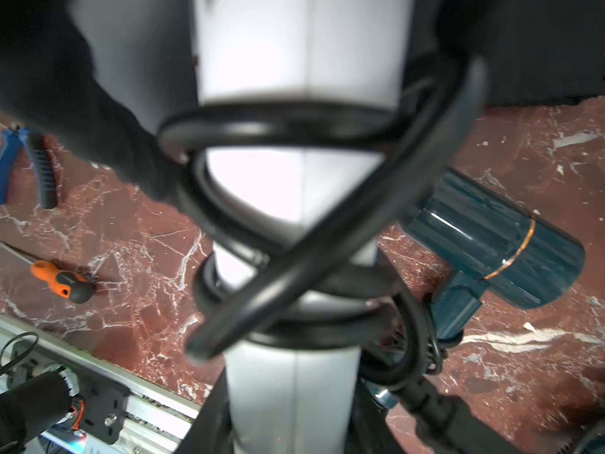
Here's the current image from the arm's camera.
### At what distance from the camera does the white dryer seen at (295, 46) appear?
about 1.5 inches

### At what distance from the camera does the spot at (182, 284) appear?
about 12.4 inches

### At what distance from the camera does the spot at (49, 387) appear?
about 11.9 inches

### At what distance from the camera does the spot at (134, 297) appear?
about 12.9 inches

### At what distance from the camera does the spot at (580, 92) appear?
about 9.0 inches

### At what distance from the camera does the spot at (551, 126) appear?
about 9.8 inches

